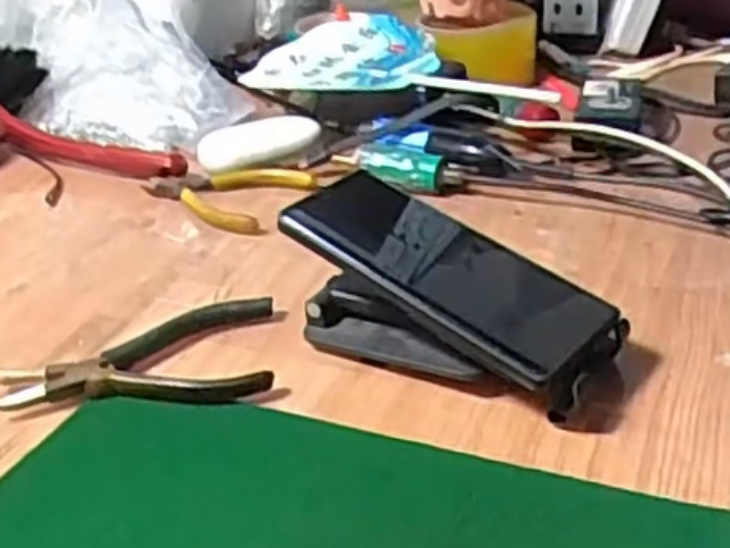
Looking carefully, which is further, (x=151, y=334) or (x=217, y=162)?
(x=217, y=162)

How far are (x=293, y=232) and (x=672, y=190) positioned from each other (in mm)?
257

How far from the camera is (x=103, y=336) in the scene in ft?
1.720

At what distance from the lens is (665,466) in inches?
16.04

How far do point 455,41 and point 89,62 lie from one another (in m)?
0.316

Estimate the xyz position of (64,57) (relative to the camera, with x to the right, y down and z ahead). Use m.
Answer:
(-0.263, -0.189, 0.821)

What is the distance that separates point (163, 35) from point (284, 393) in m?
0.423

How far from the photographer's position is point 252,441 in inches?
17.40

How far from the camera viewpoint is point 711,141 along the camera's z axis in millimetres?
703

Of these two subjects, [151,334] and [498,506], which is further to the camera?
[151,334]

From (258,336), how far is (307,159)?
207 millimetres

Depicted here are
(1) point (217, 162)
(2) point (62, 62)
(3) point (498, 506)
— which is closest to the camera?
(3) point (498, 506)

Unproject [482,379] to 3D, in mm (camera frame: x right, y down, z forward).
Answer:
(54, 49, 446)

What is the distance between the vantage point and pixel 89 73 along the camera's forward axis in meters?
0.789

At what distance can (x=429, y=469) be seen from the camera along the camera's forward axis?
1.359 ft

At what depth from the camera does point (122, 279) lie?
0.576 m

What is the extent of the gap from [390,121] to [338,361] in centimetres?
25.2

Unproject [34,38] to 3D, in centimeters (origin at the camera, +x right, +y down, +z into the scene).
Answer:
(-30.2, -21.4, 85.4)

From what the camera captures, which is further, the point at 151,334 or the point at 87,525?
the point at 151,334

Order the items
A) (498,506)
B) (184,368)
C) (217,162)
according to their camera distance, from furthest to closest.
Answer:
(217,162)
(184,368)
(498,506)

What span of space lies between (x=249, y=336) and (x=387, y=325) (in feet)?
0.258

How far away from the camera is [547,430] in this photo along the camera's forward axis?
1.413 ft

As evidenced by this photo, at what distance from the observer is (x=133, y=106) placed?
0.755 metres
